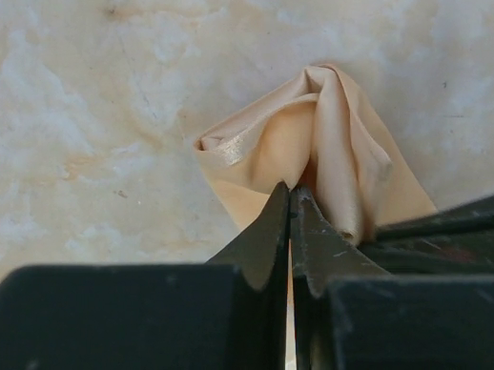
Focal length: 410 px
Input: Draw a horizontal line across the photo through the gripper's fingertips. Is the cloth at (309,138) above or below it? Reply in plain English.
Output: In the photo, the cloth at (309,138) is above the gripper's fingertips.
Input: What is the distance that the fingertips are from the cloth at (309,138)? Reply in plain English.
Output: The fingertips are 21 mm from the cloth at (309,138).
